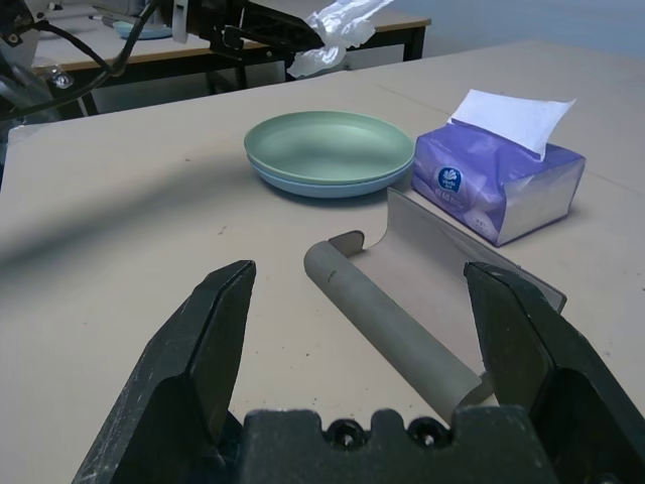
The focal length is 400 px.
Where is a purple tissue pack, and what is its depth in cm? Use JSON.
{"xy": [505, 192], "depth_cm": 31.3}
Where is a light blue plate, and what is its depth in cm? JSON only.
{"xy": [294, 187], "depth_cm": 38.5}
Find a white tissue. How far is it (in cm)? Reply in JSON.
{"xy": [525, 121], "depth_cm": 34.0}
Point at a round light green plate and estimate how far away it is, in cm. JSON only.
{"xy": [312, 146], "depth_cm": 47.8}
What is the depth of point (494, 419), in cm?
6.1
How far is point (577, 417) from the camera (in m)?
0.073
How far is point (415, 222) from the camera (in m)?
0.299
